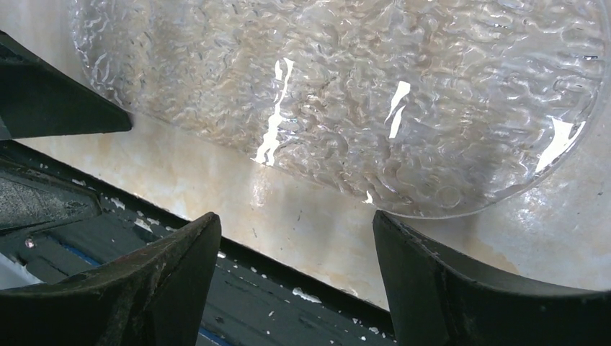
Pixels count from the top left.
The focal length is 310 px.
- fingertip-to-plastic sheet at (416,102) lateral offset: right by 0.052 m
